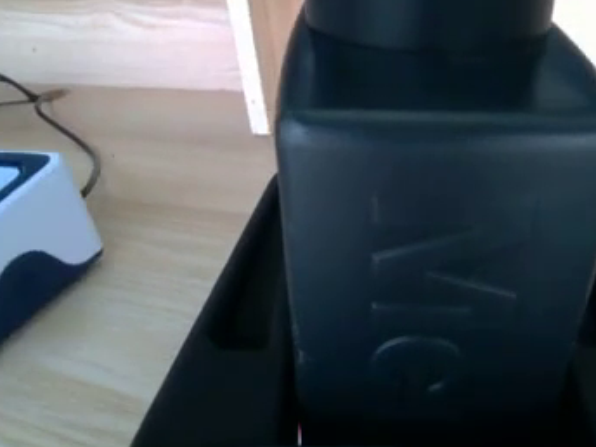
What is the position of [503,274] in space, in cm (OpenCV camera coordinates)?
(2.3, 0.6, 6.1)

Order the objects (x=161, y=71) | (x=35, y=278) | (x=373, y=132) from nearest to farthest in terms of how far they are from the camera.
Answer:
(x=373, y=132)
(x=35, y=278)
(x=161, y=71)

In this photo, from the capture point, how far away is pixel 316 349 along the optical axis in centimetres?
7.0

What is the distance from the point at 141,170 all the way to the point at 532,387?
0.419m

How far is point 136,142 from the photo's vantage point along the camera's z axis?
0.511 meters

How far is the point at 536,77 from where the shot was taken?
58mm

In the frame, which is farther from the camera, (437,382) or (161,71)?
(161,71)

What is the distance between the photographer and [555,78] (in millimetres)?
58

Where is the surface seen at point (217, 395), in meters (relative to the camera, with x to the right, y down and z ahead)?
(-0.010, 0.022, 0.075)

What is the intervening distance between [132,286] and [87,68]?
458 millimetres

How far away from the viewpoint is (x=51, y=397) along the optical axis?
0.844 feet

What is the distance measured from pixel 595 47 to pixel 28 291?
1.344 ft

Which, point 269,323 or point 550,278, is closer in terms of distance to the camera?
point 550,278

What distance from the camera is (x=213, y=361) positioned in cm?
7.9

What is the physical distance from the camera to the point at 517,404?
2.83 inches

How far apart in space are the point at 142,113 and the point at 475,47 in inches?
21.74

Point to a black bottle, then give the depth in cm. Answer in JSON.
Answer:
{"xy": [451, 149], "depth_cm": 5.4}

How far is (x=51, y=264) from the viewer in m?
0.314
